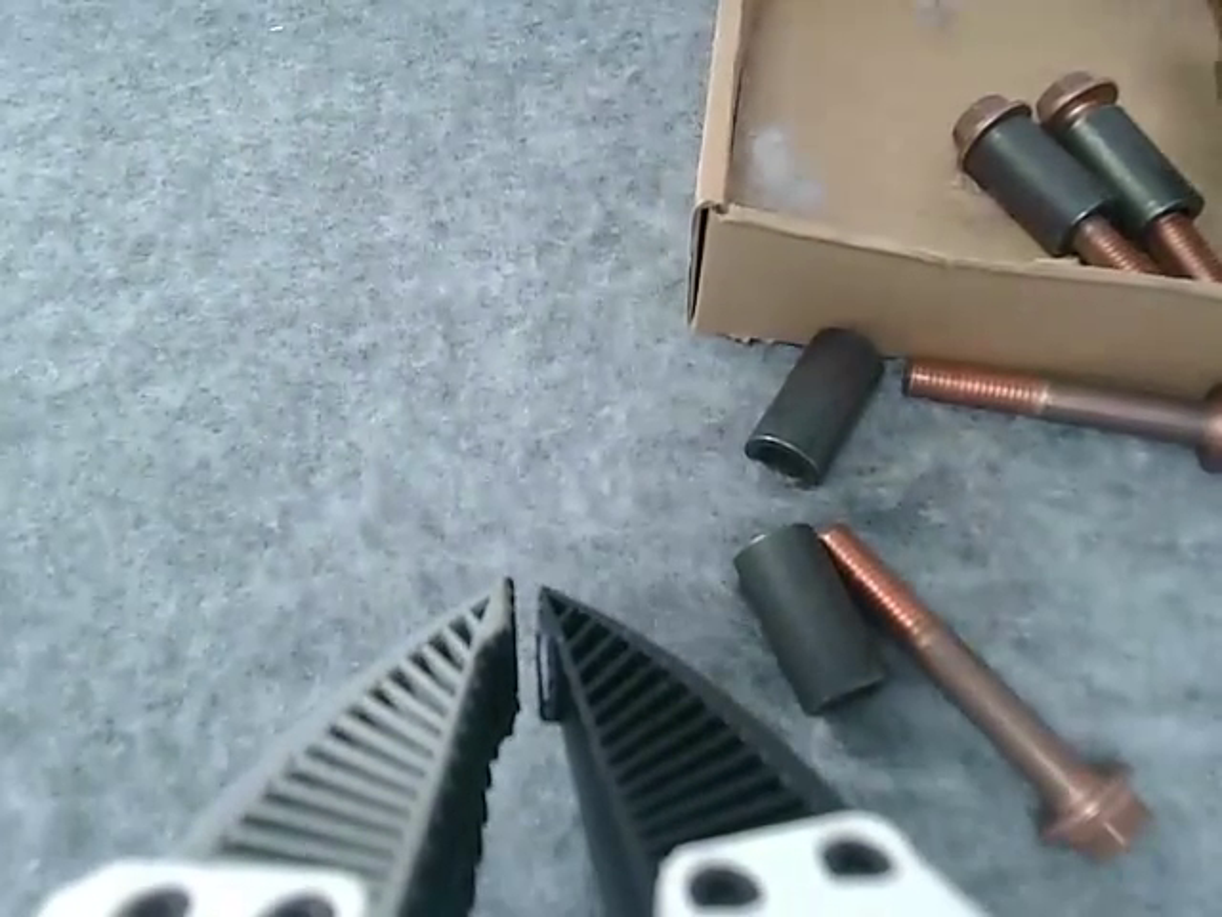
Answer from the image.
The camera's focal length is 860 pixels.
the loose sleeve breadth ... 1.7 centimeters
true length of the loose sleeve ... 3.5 centimeters
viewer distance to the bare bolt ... 18.4 centimeters
